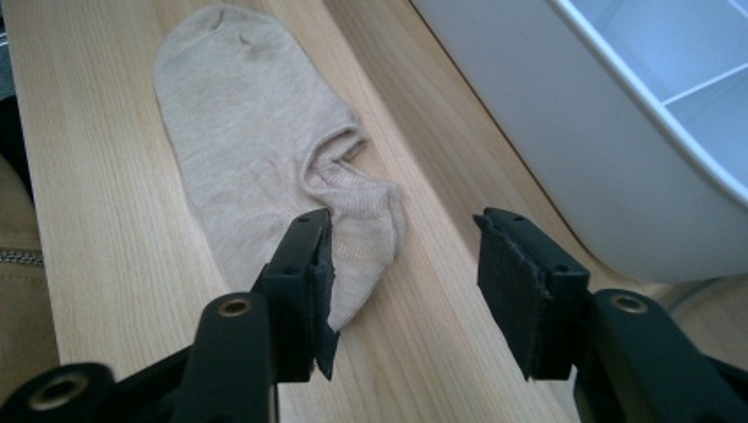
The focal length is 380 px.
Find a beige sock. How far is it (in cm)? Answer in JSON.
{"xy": [265, 133], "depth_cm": 19.3}
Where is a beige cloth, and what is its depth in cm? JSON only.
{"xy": [29, 358], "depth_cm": 18.2}
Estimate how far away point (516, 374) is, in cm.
15.2
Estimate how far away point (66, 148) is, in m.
0.194
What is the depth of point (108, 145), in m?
0.194
